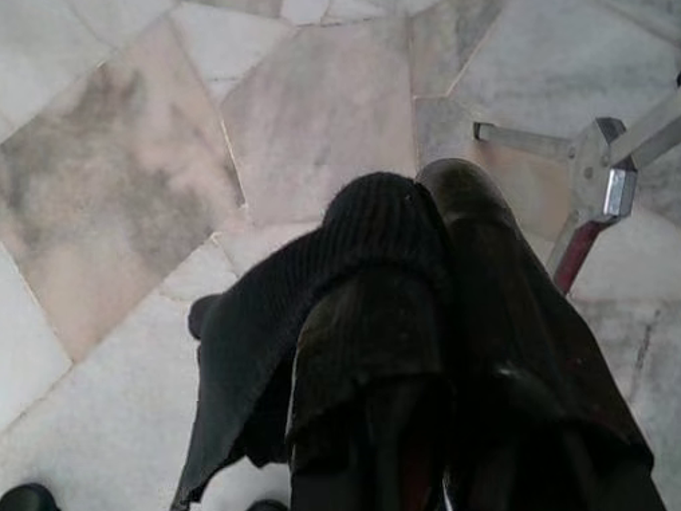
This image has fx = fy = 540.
Work out how far the surface at <40, 243> is from the camera's viewpoint. (in inches)
27.9
Work out how far the surface at <87, 297> is from the camera's viewpoint. (in inches)
27.4
Work out how far the surface at <93, 144> is from the camera's viewpoint. (in inches)
29.5
Work out how far the surface at <102, 234> is from the camera's viewpoint. (in inches)
28.2
Work out how far the surface at <345, 109> is from the camera's viewpoint. (in inches)
30.8
Work out how far the surface at <512, 94> is from the camera's viewpoint. (in inches)
31.7
